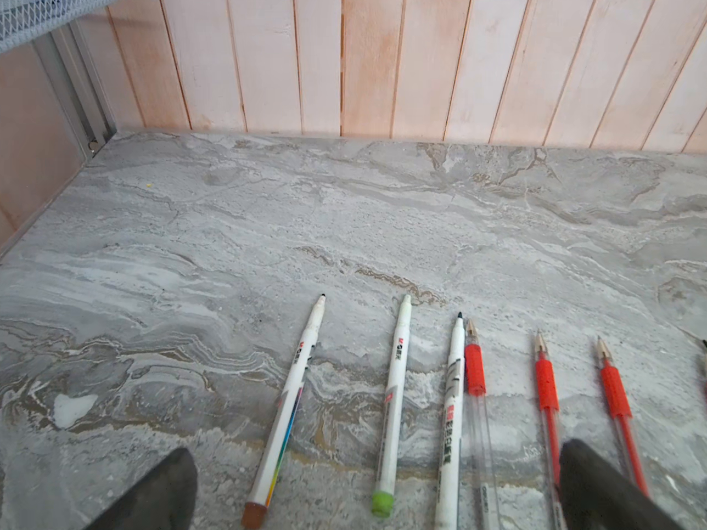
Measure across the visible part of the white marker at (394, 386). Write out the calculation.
Real size ≈ 12.3 cm
Edge pixels: (380, 516), (404, 296)
Size in pixels = √((404 − 380)² + (516 − 296)²) = 221 px
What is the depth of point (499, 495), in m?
0.184
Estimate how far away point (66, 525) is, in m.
0.162
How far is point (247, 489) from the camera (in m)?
0.179
